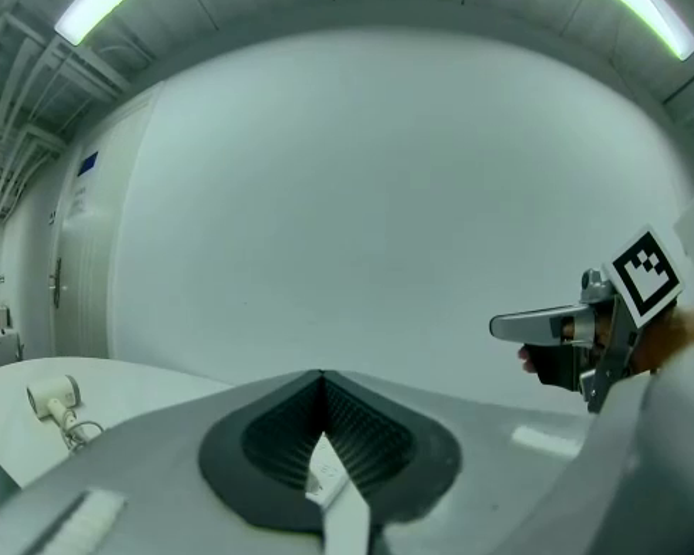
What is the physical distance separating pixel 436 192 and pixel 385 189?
0.444 ft

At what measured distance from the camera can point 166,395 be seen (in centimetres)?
39.4

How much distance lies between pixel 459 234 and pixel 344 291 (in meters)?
0.33

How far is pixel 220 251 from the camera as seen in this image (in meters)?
0.55

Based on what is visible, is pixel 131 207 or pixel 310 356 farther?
pixel 131 207

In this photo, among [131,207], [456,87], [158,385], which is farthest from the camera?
[131,207]

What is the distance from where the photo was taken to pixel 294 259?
0.54 m

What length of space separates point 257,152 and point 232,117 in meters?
0.22

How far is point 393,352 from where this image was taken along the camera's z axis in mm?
517

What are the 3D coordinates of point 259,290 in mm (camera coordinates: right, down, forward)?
(-234, 36, 542)

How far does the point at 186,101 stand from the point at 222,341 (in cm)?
99.5

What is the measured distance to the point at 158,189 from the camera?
0.58m

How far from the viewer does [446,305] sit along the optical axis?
51.5 centimetres

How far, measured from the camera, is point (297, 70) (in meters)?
0.56

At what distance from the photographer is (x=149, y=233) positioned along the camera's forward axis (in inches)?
22.53

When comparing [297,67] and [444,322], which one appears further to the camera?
[297,67]

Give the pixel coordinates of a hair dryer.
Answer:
(51, 400)

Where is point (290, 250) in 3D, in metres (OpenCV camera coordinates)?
(-0.147, -0.070, 0.541)
